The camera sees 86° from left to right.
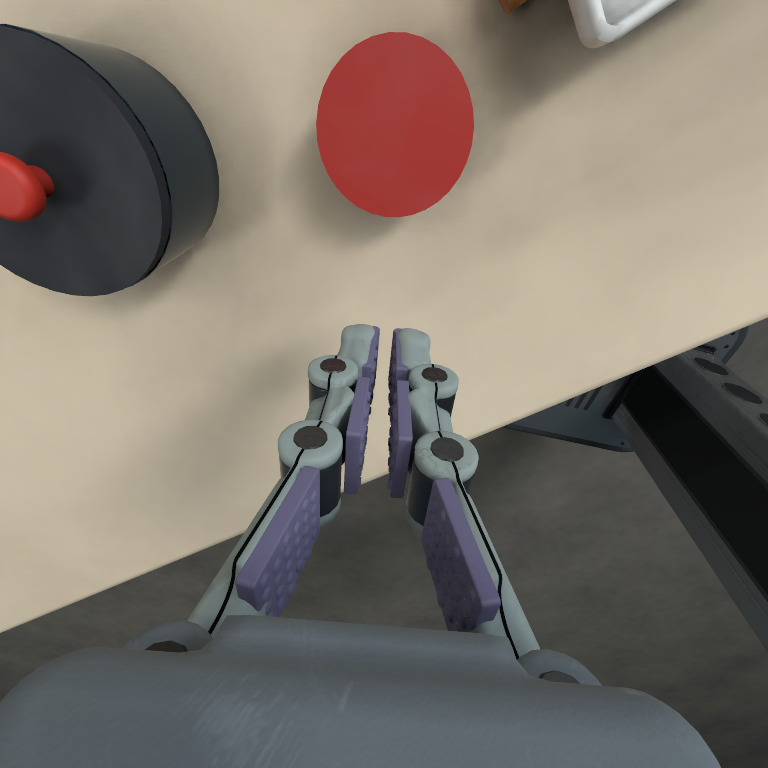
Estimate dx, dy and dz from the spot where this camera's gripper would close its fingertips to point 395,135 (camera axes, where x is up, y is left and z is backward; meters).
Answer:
(0.109, -0.006, -0.043)

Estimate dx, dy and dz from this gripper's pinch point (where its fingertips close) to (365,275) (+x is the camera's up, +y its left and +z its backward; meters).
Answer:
(0.070, 0.012, -0.131)

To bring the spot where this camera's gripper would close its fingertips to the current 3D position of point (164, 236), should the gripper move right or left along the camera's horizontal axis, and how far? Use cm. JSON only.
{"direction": "left", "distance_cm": 10.6}

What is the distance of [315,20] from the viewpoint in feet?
0.657

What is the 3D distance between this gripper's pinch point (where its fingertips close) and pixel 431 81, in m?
0.130

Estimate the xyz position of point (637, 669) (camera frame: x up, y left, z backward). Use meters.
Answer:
(-1.512, -1.343, -2.171)

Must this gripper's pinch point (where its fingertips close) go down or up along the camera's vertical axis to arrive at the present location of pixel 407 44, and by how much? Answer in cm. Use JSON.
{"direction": "up", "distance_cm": 13.5}

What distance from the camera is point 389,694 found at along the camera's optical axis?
4.3 centimetres

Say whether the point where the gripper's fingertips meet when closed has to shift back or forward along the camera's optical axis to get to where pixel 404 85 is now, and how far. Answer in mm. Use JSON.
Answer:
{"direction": "forward", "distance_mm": 33}

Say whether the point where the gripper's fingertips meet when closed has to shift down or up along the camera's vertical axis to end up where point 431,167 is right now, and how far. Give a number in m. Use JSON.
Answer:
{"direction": "up", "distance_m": 0.098}

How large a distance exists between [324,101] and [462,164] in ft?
0.217

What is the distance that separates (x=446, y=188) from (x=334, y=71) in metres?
0.067

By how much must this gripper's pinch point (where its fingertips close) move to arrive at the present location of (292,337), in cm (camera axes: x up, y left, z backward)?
(3.2, 6.6, -15.9)

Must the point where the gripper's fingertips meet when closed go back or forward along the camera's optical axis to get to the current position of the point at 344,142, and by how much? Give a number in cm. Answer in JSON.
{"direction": "forward", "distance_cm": 4.5}

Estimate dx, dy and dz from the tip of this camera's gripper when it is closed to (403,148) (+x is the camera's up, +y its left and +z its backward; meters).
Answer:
(0.105, -0.009, -0.046)

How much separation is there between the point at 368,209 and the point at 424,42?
0.067m

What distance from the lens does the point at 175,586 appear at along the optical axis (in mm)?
1908

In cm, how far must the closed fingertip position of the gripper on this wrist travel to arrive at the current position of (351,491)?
4.4

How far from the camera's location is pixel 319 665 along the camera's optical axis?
47 mm

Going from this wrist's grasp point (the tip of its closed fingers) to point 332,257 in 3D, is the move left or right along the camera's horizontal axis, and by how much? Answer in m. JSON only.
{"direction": "left", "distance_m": 0.033}
